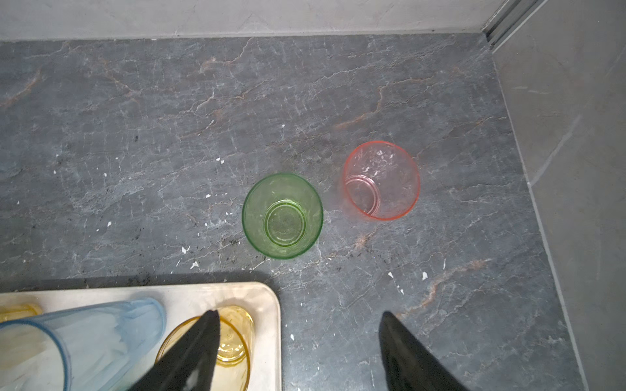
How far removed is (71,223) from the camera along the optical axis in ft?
1.00

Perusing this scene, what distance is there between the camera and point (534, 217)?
0.33 meters

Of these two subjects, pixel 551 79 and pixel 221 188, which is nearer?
pixel 221 188

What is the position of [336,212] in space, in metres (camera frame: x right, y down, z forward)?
(0.051, 0.022, 0.320)

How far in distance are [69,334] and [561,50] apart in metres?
0.67

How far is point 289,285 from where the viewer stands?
296 millimetres

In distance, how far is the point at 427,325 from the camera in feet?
0.96

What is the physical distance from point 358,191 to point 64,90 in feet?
1.58

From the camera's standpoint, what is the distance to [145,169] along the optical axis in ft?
1.06

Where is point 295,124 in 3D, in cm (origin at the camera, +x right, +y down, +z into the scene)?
(-1.0, -10.5, 34.6)

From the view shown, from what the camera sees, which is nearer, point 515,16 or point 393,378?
point 393,378

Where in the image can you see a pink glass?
(382, 180)

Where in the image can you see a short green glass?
(282, 216)

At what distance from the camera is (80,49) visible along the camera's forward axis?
36.1cm

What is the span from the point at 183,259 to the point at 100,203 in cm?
14.3

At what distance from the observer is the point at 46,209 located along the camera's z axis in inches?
12.05

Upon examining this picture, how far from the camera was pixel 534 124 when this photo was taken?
379mm

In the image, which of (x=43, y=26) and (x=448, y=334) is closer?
(x=448, y=334)

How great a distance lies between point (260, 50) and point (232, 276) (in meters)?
0.34
